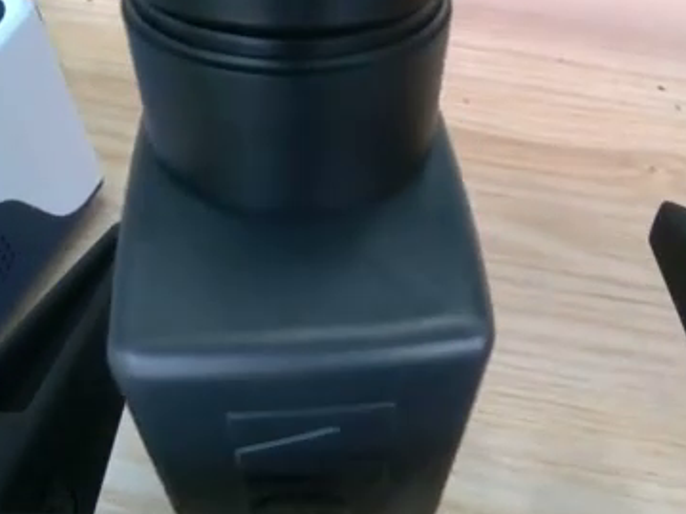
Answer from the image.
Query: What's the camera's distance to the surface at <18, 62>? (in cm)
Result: 15.5cm.
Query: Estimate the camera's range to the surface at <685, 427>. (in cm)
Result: 14.4cm.
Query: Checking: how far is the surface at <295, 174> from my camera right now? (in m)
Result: 0.062m.
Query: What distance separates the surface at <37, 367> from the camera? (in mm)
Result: 86mm.
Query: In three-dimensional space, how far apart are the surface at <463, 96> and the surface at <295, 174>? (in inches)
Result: 7.1in.
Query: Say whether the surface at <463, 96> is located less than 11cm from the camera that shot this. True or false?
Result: False.
